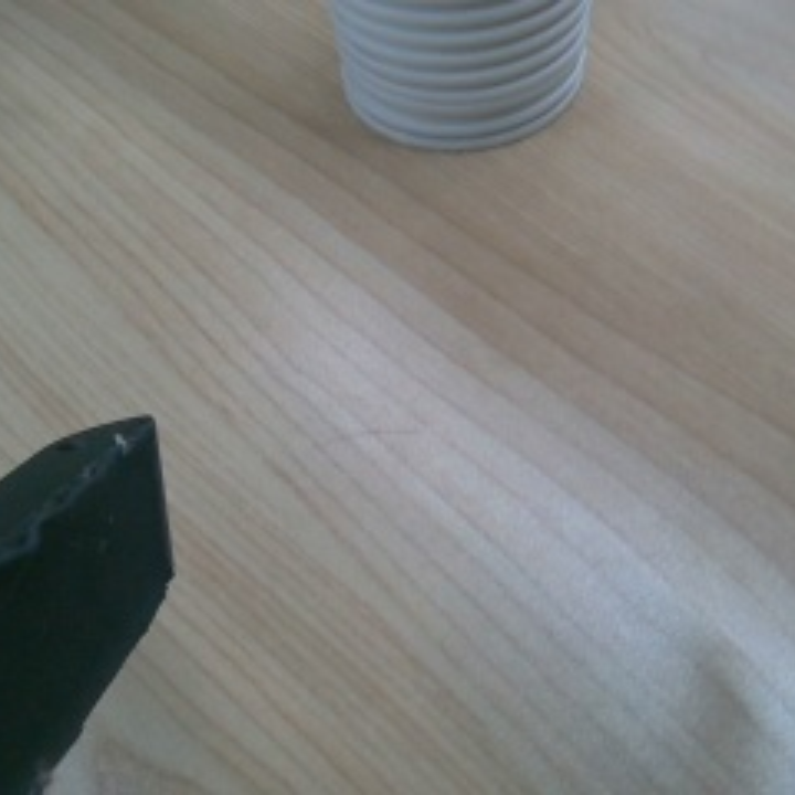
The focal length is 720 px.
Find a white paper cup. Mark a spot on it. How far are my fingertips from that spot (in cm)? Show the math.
Where the fingertips would meet: at (509, 438), depth ~ 11.2 cm
White paper cup: at (462, 67), depth ~ 17.7 cm
Ahead = object depth - fingertip depth = 17.7 - 11.2 = 6.5 cm
Right of the fingertips ~ -0.6 cm
Down from the fingertips ~ -8.8 cm
Distance = sqrt(ahead**2 + right**2 + down**2) = sqrt(6.5**2 + (-0.6)**2 + (-8.8)**2) = 11.0 cm
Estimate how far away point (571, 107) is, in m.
0.207
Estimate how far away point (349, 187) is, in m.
0.197
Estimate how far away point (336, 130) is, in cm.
21.0
